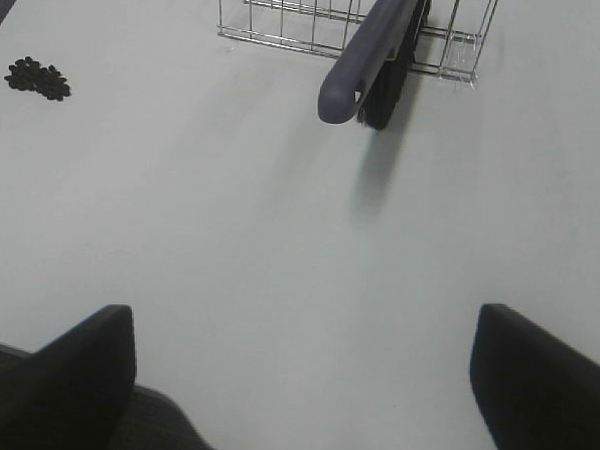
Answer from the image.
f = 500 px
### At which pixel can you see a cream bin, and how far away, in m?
cream bin not visible

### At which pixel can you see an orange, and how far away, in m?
not found

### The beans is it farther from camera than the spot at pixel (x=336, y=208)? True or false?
true

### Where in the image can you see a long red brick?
no long red brick visible

